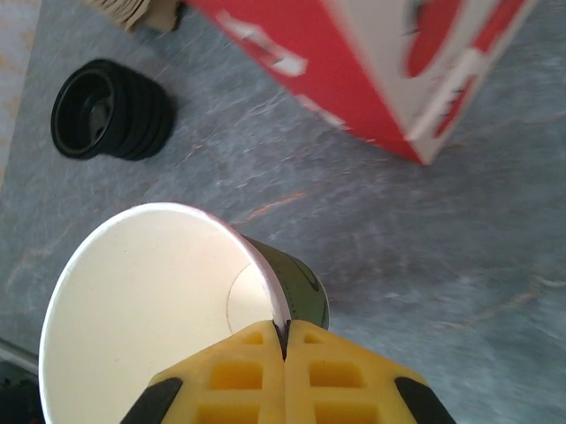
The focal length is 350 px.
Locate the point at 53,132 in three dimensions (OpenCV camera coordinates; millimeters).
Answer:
(-220, -72, 323)

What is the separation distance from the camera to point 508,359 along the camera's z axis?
0.181 metres

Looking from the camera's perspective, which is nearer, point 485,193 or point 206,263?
point 206,263

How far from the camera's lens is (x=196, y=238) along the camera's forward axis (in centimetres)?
13.9

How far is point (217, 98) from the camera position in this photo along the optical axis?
33.3 cm

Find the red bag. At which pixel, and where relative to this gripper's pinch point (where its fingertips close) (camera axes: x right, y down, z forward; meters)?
(389, 62), offset (0.035, -0.086, 0.026)

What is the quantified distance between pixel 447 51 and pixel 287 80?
73 mm

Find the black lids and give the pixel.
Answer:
[110,110]

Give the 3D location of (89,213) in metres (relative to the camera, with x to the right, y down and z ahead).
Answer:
(-0.238, 0.005, 0.415)

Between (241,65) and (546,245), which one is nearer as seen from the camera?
(546,245)

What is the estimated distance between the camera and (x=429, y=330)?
0.203 metres

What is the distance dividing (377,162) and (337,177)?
0.030 m

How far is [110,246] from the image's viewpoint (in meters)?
0.121

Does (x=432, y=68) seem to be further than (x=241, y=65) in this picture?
No

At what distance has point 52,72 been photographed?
54.2 centimetres

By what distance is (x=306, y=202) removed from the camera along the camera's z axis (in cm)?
26.1

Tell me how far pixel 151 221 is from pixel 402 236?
6.24 inches

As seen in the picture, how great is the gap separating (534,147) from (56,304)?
9.40 inches

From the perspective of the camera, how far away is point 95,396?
121 millimetres
